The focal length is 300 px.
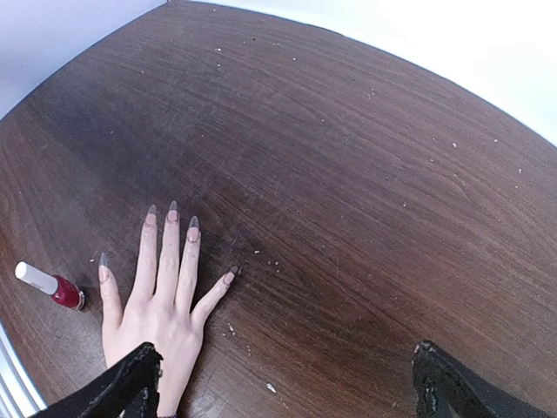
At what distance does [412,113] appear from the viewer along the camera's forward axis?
37.5cm

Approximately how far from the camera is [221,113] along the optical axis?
0.375 metres

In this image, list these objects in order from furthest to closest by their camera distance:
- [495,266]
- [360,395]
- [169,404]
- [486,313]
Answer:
[495,266] → [486,313] → [360,395] → [169,404]

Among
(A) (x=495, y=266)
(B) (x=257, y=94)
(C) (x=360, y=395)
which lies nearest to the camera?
(C) (x=360, y=395)

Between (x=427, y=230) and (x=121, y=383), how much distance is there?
296 mm

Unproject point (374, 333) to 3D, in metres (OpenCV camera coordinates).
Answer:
(0.081, 0.111, 0.234)

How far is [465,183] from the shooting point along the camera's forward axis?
0.315 m

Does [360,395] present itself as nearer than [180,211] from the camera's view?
Yes

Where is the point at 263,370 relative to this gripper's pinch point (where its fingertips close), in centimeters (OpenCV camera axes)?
(-1.8, 8.2, 12.9)

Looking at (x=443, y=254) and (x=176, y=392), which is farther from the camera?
(x=443, y=254)

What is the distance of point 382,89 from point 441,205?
204 millimetres

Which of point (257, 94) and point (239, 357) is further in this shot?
point (257, 94)

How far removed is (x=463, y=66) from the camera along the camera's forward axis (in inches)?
16.20

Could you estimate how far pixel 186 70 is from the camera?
1.426 feet

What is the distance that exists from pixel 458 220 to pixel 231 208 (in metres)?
0.248

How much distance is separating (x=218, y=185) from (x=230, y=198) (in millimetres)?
23

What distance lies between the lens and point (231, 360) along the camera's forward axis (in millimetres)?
225

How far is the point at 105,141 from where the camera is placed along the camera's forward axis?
0.359 meters

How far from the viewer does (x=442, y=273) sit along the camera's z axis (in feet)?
0.853

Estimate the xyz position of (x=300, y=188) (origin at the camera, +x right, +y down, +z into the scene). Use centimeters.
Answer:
(1.9, -1.9, 31.2)

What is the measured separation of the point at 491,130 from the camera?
1.202 feet

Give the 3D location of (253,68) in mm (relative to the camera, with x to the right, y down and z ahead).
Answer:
(-45, -217, 429)

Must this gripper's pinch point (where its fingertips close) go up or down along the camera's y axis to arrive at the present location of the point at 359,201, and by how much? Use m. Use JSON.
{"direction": "up", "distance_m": 0.060}

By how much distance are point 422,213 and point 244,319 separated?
21.0 centimetres

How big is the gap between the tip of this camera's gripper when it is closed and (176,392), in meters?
0.158

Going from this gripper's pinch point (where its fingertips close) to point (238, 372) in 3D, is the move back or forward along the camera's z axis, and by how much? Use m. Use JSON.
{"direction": "forward", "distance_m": 0.128}

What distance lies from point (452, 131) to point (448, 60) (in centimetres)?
17.5
